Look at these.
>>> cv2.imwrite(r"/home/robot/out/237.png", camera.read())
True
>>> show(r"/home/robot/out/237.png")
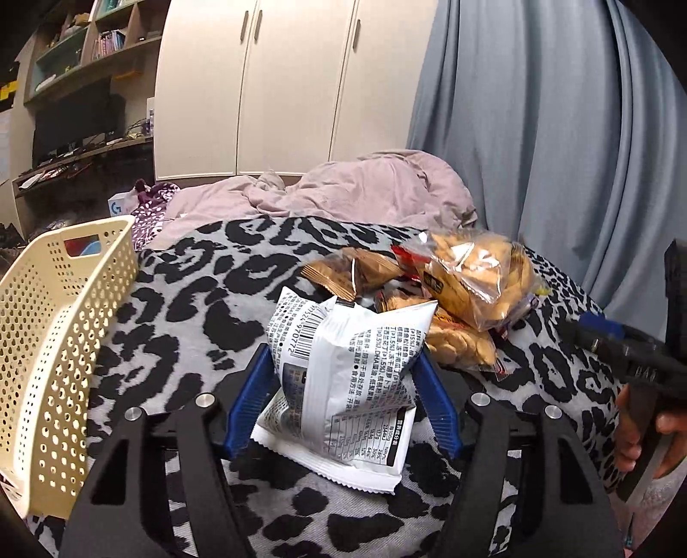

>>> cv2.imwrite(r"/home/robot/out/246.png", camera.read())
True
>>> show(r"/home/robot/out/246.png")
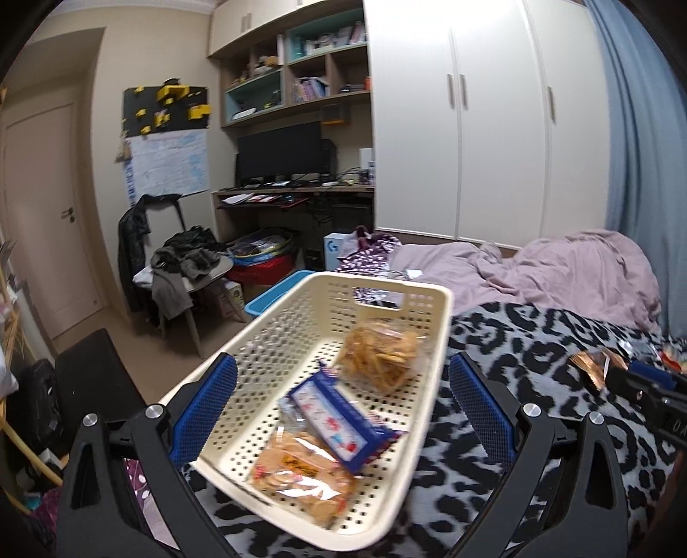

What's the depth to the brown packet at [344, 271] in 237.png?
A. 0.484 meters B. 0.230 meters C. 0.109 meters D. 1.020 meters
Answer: B
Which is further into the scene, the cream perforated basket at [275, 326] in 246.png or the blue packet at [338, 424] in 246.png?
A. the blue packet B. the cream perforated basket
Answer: B
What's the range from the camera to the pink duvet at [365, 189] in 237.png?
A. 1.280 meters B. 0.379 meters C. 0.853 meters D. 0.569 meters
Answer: C
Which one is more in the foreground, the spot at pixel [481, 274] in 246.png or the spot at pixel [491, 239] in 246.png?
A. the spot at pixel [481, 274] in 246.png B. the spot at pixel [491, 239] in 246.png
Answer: A
